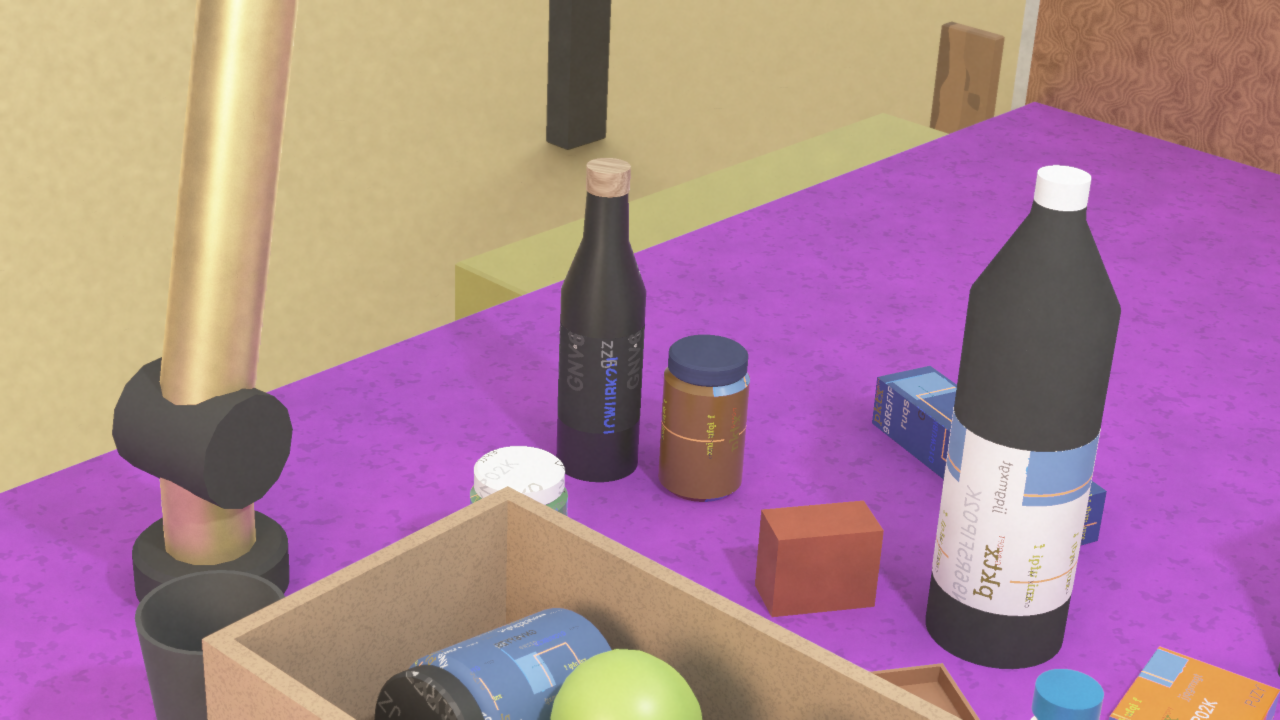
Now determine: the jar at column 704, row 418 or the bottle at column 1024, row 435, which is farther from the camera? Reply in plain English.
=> Looks like the jar.
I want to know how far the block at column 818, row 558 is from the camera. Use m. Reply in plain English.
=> It's about 1.19 m away.
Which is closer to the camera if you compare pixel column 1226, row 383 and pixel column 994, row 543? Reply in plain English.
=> Pixel column 994, row 543 is closest.
